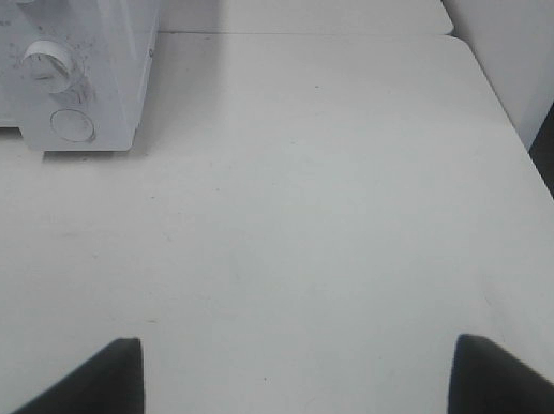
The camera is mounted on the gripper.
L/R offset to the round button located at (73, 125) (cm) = 19.0 left
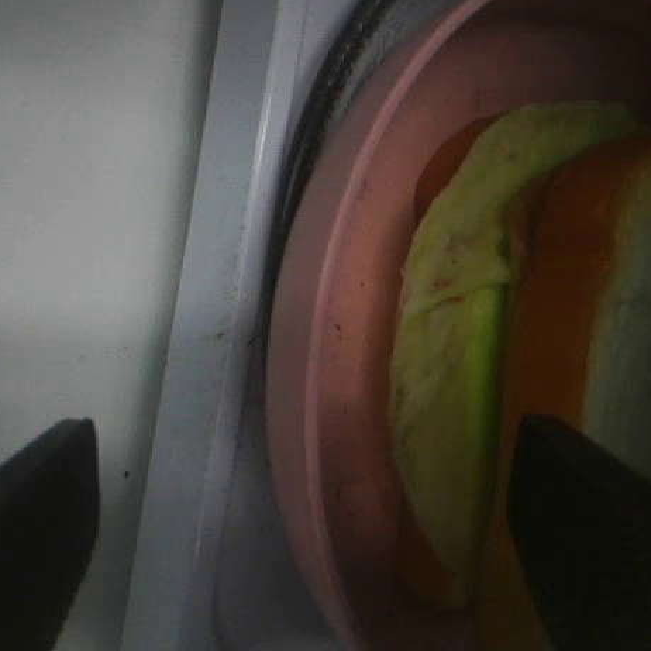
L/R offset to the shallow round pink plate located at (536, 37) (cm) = 6.8 right
